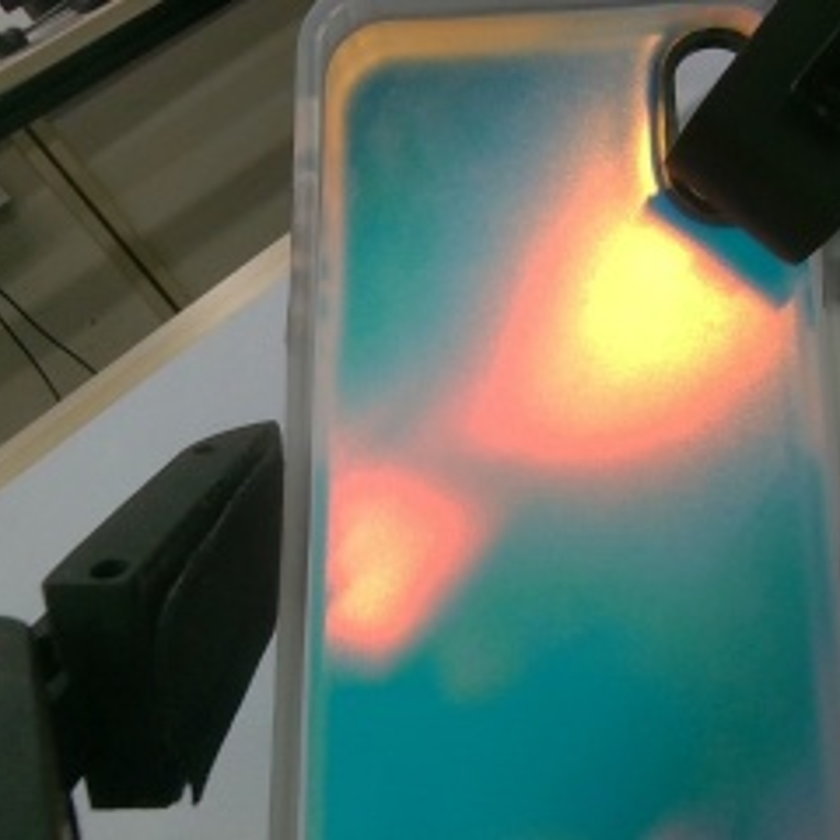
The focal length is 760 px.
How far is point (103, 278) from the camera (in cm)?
132.2
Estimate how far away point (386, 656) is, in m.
0.084
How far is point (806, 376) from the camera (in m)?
0.089
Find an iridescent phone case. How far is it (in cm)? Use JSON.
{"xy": [565, 652], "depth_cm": 8.4}
